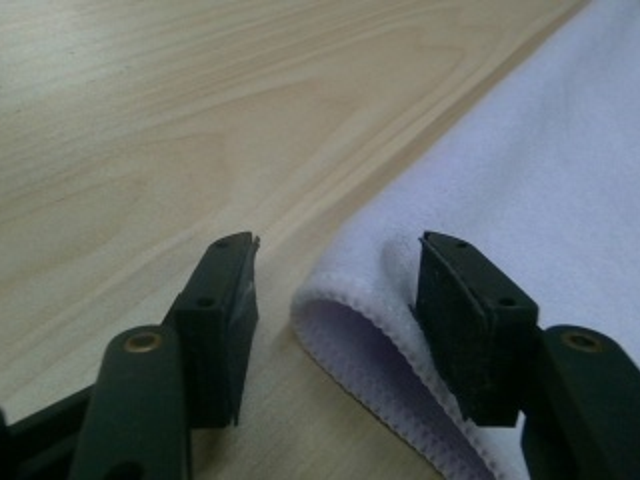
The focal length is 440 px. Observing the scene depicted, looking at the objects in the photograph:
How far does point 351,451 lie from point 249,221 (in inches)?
2.68

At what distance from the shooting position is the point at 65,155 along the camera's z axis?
0.121 meters

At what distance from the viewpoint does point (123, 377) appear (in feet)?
0.188

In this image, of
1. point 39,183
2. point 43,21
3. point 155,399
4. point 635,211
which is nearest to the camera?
point 155,399

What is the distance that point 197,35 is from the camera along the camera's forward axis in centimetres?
16.4

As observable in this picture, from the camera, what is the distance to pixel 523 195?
0.522 feet

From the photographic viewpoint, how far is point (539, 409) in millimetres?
67

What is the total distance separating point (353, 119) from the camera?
0.165 metres

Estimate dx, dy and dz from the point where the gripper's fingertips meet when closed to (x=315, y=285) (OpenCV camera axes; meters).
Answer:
(-0.004, 0.002, -0.026)

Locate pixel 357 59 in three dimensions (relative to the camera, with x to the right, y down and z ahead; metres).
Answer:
(0.015, -0.077, 0.185)

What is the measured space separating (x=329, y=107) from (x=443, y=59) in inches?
2.92

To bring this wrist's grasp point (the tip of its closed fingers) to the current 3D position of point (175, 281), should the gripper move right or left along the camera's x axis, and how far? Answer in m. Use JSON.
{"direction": "left", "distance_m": 0.042}

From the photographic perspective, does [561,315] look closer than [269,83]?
Yes

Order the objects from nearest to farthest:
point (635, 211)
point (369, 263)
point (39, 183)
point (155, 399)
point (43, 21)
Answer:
point (155, 399)
point (369, 263)
point (39, 183)
point (43, 21)
point (635, 211)

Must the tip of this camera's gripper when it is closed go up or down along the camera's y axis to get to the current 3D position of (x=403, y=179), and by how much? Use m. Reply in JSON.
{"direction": "up", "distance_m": 0.026}

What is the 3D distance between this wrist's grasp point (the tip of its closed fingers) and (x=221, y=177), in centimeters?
4.8

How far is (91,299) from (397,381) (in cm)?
7.5

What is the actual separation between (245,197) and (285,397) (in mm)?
61

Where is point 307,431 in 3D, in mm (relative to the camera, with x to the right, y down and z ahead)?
(-3, 46, 104)

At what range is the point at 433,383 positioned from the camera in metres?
0.084

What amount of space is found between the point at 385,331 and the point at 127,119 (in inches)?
4.12

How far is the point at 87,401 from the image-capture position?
0.062 m

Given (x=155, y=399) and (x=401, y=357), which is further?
(x=401, y=357)

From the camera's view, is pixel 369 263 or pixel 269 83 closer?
pixel 369 263

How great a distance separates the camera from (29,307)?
3.87 inches

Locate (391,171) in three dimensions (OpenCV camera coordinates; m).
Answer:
(0.025, -0.025, 0.157)
